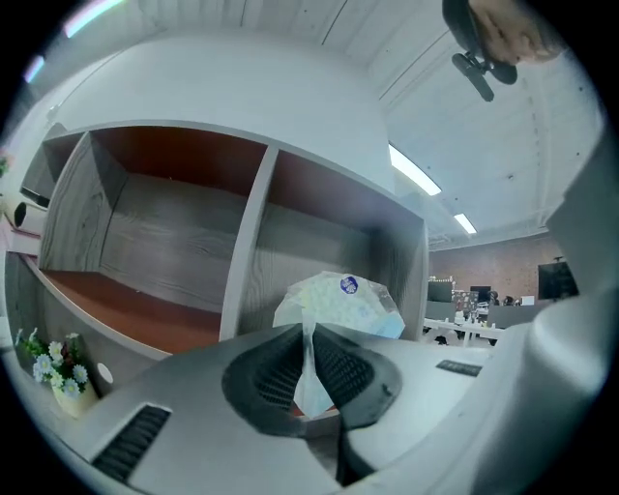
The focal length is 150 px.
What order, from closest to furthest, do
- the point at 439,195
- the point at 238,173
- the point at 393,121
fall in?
the point at 238,173
the point at 393,121
the point at 439,195

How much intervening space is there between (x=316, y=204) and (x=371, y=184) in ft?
0.314

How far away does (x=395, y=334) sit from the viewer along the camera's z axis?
13.1 centimetres

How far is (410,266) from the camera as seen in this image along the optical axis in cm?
22.1

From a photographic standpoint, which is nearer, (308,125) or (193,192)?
(193,192)

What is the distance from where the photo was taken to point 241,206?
23.8cm

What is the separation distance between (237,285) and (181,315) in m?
0.182

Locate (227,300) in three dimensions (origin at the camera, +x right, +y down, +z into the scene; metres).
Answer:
(-0.064, 0.041, 0.100)

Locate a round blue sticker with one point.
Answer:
[348,284]

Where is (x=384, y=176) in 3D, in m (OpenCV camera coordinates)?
(0.231, -0.224, 0.404)

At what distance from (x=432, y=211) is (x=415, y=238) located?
12.012 ft

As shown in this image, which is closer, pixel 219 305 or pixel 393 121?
pixel 219 305

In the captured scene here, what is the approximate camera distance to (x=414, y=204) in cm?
23.3

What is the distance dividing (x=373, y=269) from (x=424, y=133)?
223.2 centimetres

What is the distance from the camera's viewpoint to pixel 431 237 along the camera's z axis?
12.344 feet

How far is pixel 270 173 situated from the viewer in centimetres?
12.7

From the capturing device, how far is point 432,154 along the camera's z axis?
1.534 metres

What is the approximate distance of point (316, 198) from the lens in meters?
0.221
